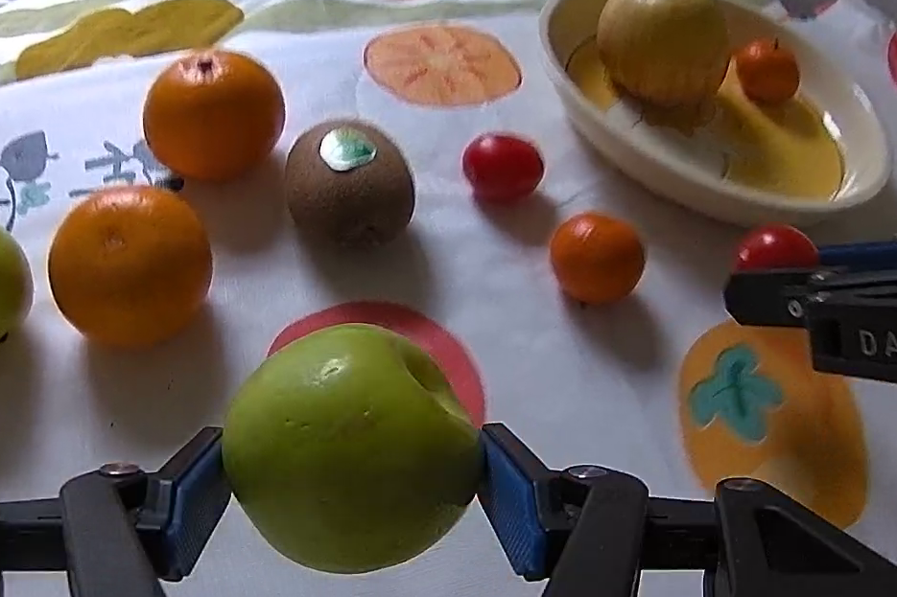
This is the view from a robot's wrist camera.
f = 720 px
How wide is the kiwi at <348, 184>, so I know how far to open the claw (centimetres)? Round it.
About 5 centimetres.
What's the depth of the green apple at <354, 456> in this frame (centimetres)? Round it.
About 12 centimetres.
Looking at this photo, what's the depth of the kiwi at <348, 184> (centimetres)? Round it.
About 26 centimetres.
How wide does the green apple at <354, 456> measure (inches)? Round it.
About 2 inches.
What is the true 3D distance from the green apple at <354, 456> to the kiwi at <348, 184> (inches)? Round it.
About 6 inches.
